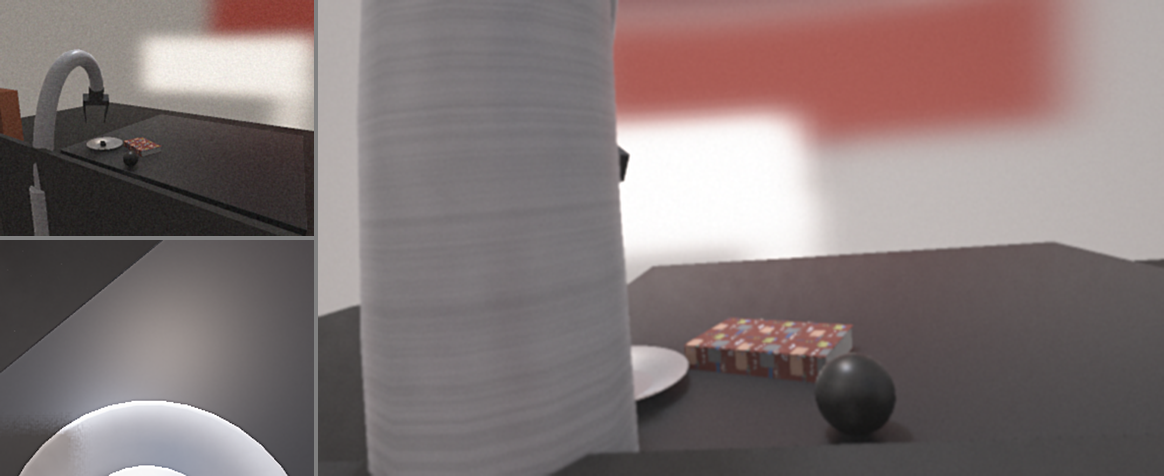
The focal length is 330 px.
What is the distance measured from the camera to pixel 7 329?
3.355ft

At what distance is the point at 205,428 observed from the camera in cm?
21.1

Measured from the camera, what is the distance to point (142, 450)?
20.7 centimetres

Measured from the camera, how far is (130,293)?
244 millimetres
